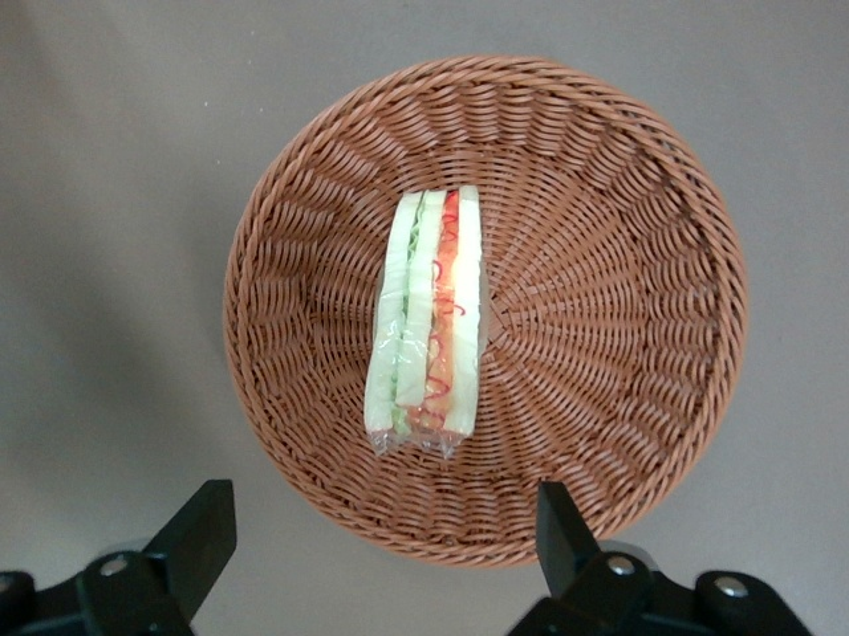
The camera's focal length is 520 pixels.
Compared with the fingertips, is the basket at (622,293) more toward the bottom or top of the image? top
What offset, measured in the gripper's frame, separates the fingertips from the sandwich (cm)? 1.2 right, 4.1 up, 9.0 forward
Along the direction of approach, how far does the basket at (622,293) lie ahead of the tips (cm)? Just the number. 16.5
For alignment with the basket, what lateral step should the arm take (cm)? 13.4 right
